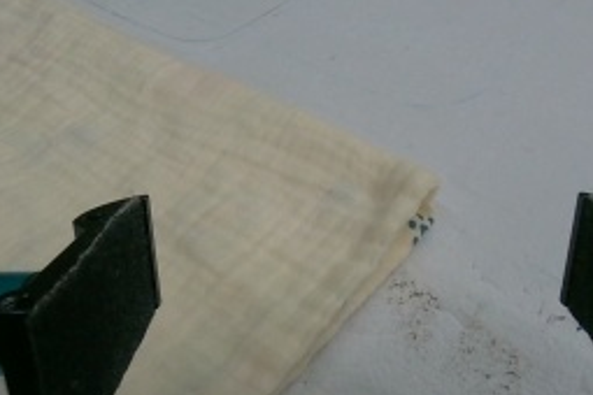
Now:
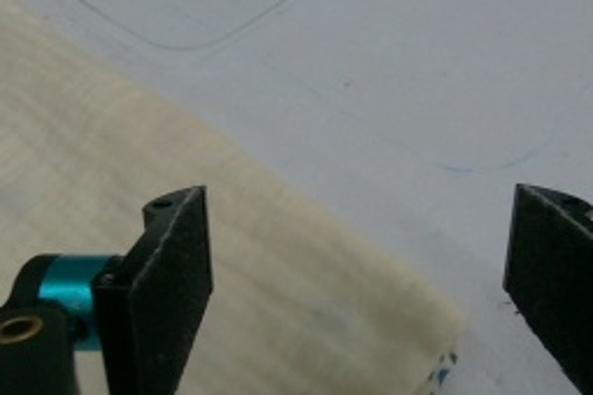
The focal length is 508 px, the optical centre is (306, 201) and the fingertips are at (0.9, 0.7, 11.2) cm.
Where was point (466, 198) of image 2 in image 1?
[432, 123]
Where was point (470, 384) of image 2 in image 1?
[443, 234]
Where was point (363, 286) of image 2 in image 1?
[362, 171]
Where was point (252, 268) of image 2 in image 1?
[278, 166]
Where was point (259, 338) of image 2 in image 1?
[287, 210]
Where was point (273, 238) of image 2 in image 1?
[293, 145]
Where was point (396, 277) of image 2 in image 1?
[386, 161]
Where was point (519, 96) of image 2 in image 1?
[467, 59]
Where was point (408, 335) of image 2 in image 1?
[397, 193]
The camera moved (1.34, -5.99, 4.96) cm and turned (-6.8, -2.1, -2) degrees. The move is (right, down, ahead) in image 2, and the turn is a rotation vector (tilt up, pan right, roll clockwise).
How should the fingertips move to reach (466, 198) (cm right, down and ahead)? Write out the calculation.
In image 1: (432, 123)
Lens distortion: small
With the camera's turn undone = (432, 123) rotated by (6.8, 2.1, 2) degrees = (459, 64)
Shift in y = 64 - 198 = -134 px
Pixels from centre = 64 - 201 = -137 px
Depth = (focal length · move down - pixels from centre · move ahead) / shift = (508 · (-5.99) - (-137) · 4.96) / (-134) = (-3042.92 - (-679.52)) / (-134) = -2363.4 / (-134) = 17.6 cm
Right of the camera = (x - centre x) · depth / focal length = (466 - 306) · 17.6 / 508 = 5.5 cm
Down from the camera = (y - centre y) · depth / focal length = (198 - 201) · 17.6 / 508 = -0.1 cm
Offset = (right, down, depth) - fingertips = (5.5, -0.1, 17.6) - (0.9, 0.7, 11.2) = (4.6, -0.8, 6.4) cm
Between the fingers? no
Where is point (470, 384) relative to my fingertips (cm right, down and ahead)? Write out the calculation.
In image 1: (443, 234)
Lens distortion: small
With the camera's turn undone = (443, 234) rotated by (6.8, 2.1, 2) degrees = (463, 179)
Shift in y = 179 - 384 = -205 px
Pixels from centre = 179 - 201 = -22 px
Depth = (focal length · move down - pixels from centre · move ahead) / shift = (508 · (-5.99) - (-22) · 4.96) / (-205) = (-3042.92 - (-109.12)) / (-205) = -2933.8 / (-205) = 14.3 cm
Right of the camera = (x - centre x) · depth / focal length = (470 - 306) · 14.3 / 508 = 4.6 cm
Down from the camera = (y - centre y) · depth / focal length = (384 - 201) · 14.3 / 508 = 5.2 cm
Offset = (right, down, depth) - fingertips = (4.6, 5.2, 14.3) - (0.9, 0.7, 11.2) = (3.7, 4.5, 3.1) cm
Between the fingers? no
